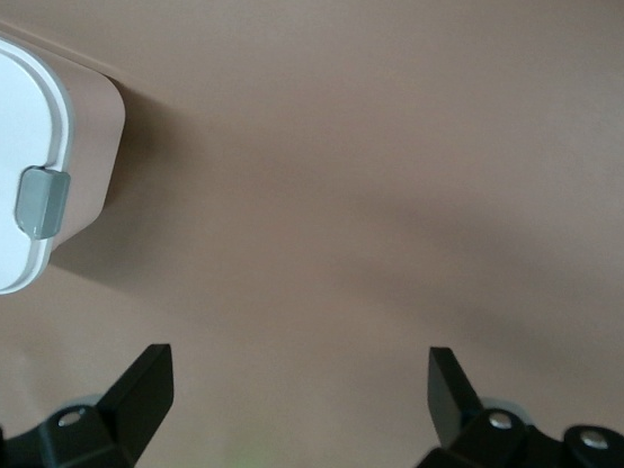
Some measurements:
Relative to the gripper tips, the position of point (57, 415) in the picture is lower.
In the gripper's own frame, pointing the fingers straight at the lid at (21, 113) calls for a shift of 24.3 centimeters left and 10.8 centimeters up.
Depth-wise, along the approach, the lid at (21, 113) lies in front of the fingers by 20.6 centimeters.
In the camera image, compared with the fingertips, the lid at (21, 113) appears higher.
